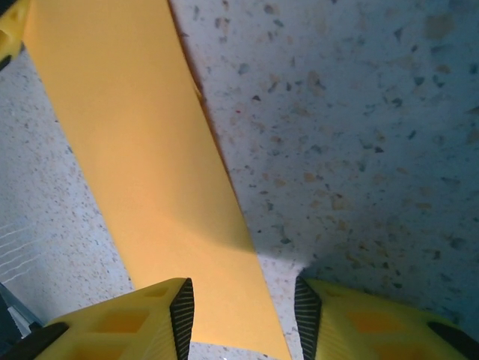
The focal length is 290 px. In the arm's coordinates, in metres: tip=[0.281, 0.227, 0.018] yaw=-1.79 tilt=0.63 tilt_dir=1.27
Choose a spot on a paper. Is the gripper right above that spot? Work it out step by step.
Paper: pixel (108, 59)
Spot straight below the gripper: (262, 273)
Offset right in the image ~ -0.067 m
Offset up in the image ~ 0.069 m
Image right, in the arm's axes = (cos(yaw), sin(yaw)) = (cos(-1.79), sin(-1.79)) = (-0.217, -0.976)
Image up, in the arm's axes = (-sin(yaw), cos(yaw)) = (0.976, -0.217)
Move = offset right * image right + offset up * image up = -0.067 * (-0.217, -0.976) + 0.069 * (0.976, -0.217) = (0.082, 0.050) m
Target = tip + move = (0.281, 0.227) + (0.082, 0.050) = (0.363, 0.277) m
Length of the move = sqrt(0.082**2 + 0.050**2) = 0.096 m
Lined up (within 0.02 m)? 0.096 >= 0.02, so no
